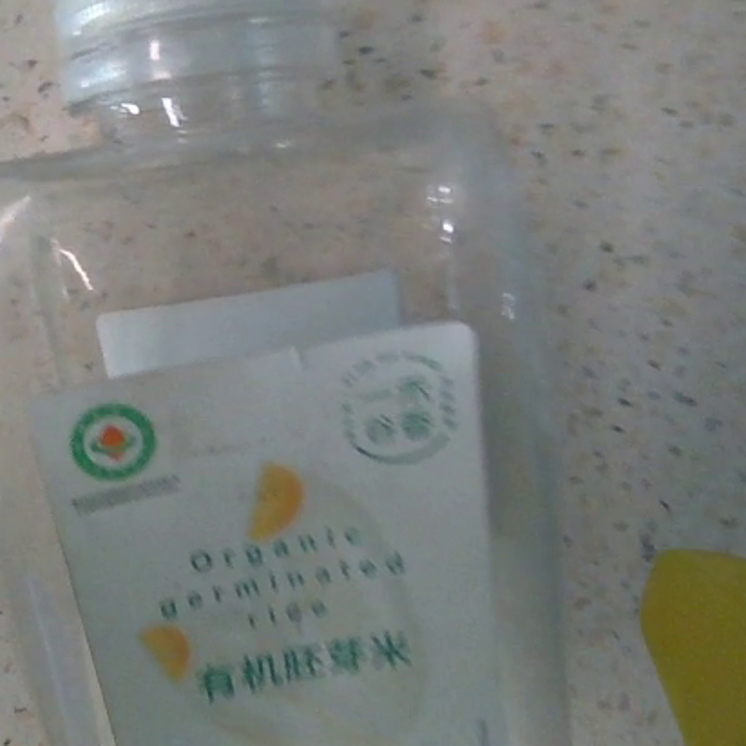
Determine the left-right offset of the close plastic bottle from the fingertips. Report lengths in centimetres.
1.4 centimeters to the left.
Along the gripper's forward direction, how far do the fingertips have left to the close plastic bottle?
(A) 23.6 centimeters
(B) 3.6 centimeters
(C) 6.7 centimeters
(D) 12.5 centimeters
C
Tool frame: the close plastic bottle's up/down offset from the tool axis?
(A) 3.5 centimeters up
(B) 3.5 centimeters down
A
